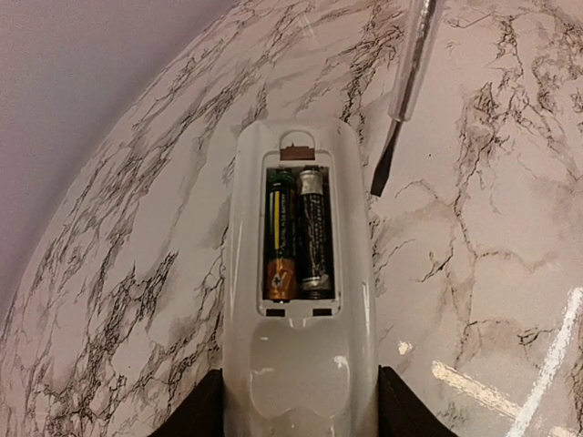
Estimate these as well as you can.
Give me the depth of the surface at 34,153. It's roughly 36.1cm from the lens.
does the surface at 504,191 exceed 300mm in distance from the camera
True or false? false
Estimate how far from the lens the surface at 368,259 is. 9.6cm, roughly.
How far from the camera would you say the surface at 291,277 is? Around 9.2cm.
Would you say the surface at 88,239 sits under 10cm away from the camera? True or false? false
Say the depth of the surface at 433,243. Estimated at 17.6cm.
